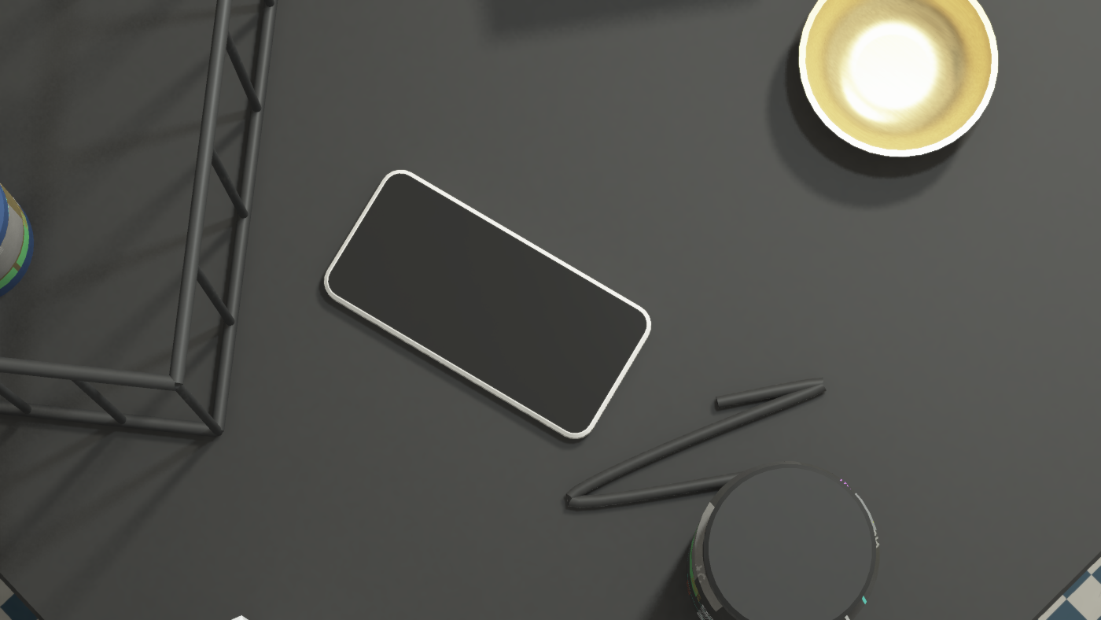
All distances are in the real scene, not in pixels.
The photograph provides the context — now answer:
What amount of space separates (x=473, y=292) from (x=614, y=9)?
0.509 feet

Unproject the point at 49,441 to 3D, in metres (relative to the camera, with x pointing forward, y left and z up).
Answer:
(1.554, 0.237, -0.062)

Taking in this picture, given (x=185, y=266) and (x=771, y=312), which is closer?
(x=185, y=266)

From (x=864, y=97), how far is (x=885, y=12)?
4.3 cm

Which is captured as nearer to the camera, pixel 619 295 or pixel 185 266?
pixel 185 266

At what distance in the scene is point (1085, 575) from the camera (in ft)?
7.668

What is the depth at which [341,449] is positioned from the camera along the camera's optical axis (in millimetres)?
1552

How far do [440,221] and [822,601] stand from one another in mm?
283

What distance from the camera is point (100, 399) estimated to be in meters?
1.465

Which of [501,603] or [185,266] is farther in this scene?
[501,603]

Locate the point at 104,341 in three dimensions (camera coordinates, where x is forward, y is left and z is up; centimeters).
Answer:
(156.1, 21.2, -1.5)

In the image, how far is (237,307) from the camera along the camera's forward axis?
1557mm

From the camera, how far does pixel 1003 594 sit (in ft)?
5.053

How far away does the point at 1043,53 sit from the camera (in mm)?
1581

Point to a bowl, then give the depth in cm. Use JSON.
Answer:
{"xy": [898, 71], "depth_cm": 157.5}

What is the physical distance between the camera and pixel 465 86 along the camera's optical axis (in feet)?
5.182

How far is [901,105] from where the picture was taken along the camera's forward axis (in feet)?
5.160

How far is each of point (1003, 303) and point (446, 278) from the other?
0.870 feet
